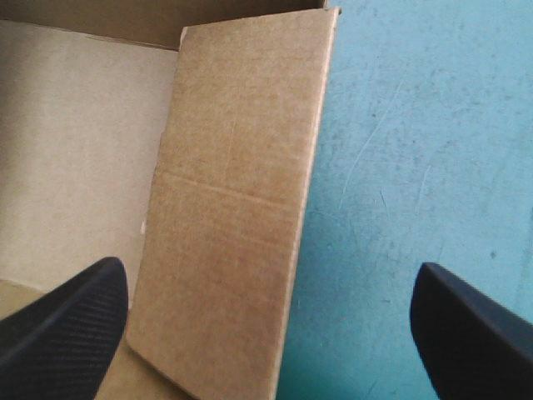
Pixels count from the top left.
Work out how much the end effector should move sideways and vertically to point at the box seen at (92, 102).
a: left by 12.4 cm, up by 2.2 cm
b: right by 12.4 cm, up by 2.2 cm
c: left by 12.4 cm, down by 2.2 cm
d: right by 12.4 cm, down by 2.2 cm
a

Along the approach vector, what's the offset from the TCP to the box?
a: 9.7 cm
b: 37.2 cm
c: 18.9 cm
c

